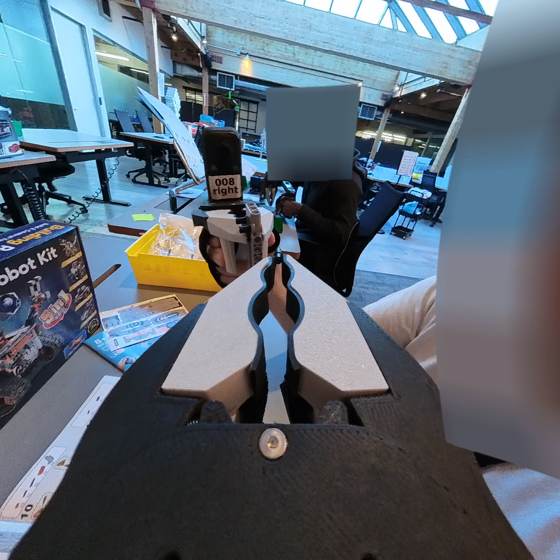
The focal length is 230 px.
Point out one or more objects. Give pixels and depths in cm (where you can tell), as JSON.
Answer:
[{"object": "beam", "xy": [256, 234], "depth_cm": 16.9}, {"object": "yellow bin", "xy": [169, 271], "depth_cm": 62.3}, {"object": "small black pin", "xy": [278, 255]}, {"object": "dark-blue printed box", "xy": [39, 290], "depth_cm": 34.1}]

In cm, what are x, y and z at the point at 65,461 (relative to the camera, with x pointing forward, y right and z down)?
(30.5, -27.8, 23.5)

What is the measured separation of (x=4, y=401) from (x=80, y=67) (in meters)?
7.43

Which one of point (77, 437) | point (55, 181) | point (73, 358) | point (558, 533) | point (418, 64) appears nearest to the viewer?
point (558, 533)

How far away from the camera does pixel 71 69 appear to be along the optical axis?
4662mm

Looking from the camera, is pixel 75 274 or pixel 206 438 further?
pixel 75 274

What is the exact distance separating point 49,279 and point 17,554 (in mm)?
439

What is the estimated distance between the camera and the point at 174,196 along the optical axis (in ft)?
3.71

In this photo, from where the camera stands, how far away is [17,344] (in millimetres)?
323

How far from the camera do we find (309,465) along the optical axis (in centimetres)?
4.7

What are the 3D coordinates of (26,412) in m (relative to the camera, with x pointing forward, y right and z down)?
(0.348, -0.376, 0.196)

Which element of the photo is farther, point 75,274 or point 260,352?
point 75,274

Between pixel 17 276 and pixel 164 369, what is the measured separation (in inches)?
15.34

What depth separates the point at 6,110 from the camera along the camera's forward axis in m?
1.54

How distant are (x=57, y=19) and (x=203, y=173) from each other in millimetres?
6092

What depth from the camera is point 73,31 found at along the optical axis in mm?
4560

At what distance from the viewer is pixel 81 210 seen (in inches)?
102.13

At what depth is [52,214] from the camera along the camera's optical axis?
2.47 meters
